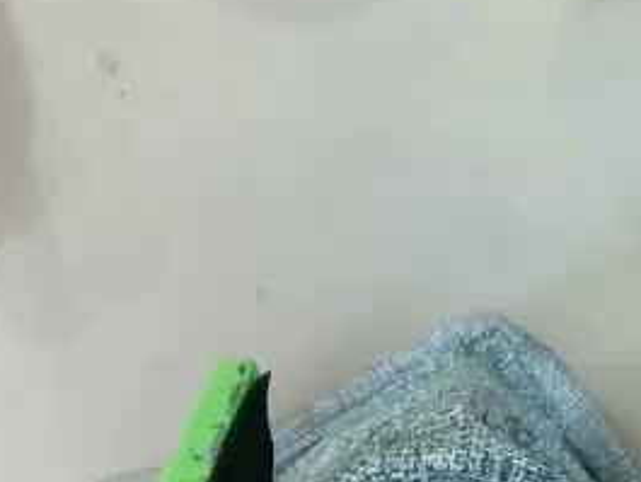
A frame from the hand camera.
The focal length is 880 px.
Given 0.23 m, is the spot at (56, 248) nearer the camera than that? No
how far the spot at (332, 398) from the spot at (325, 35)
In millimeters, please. 109 mm
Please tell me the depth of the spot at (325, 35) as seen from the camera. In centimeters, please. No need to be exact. 26 cm
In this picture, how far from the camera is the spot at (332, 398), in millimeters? 259 mm
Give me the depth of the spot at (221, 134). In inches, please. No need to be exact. 11 in
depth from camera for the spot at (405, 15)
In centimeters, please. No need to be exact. 26 cm
